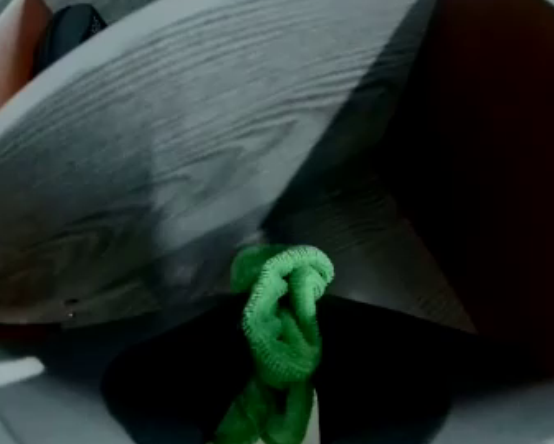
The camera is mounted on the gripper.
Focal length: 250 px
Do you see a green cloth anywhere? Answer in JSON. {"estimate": true}
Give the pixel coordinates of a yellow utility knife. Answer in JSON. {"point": null}
